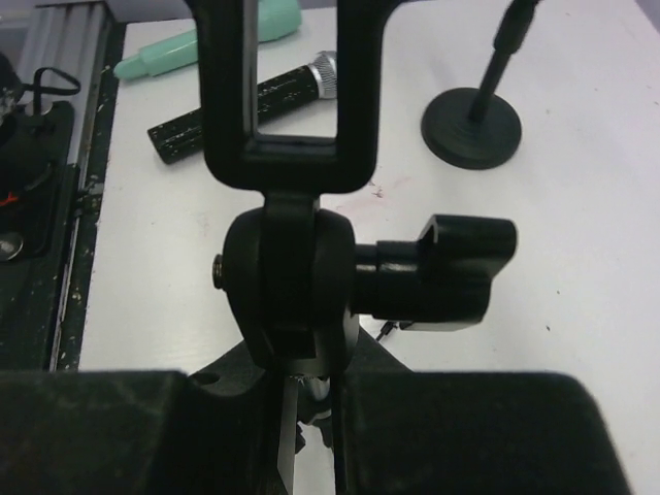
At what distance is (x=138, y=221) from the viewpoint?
15.82 inches

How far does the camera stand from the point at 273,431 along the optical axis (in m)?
0.069

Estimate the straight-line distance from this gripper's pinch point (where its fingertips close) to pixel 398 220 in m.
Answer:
0.270

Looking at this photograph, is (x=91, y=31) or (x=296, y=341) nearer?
(x=296, y=341)

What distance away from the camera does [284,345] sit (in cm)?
7.2

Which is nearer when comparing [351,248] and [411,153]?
[351,248]

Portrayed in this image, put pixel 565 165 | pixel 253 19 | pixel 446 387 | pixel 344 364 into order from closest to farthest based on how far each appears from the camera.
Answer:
pixel 446 387 → pixel 253 19 → pixel 344 364 → pixel 565 165

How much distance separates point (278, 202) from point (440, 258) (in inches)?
1.09

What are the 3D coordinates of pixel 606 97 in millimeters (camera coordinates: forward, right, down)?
(484, 332, -184)

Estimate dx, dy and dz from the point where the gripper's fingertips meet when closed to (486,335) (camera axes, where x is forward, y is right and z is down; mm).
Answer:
(204, 140, 56)

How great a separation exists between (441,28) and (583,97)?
0.656ft

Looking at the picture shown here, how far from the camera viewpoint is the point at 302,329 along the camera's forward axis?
0.068 metres

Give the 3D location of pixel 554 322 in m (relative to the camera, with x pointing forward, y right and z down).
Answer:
(0.359, 0.198, 0.065)

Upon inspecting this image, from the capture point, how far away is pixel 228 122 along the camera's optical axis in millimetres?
62

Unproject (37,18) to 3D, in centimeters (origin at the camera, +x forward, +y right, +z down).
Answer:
(54.0, -39.7, -31.2)

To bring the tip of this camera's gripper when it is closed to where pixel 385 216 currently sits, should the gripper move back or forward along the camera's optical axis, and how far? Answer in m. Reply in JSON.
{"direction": "forward", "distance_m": 0.257}

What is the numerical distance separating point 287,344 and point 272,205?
0.99 inches

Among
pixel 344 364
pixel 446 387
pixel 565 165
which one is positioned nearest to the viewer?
pixel 446 387

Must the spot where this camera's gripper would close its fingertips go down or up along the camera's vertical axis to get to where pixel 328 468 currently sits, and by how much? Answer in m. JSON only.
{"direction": "down", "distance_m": 0.147}

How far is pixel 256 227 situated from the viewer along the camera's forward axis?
65mm

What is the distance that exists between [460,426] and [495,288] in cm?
36.9

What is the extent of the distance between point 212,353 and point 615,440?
1.091 feet

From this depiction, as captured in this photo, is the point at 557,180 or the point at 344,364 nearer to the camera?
the point at 344,364

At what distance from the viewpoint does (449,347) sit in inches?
13.70

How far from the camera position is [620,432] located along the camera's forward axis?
31.9cm

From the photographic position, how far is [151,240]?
39.2 centimetres

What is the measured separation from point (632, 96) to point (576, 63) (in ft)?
0.254
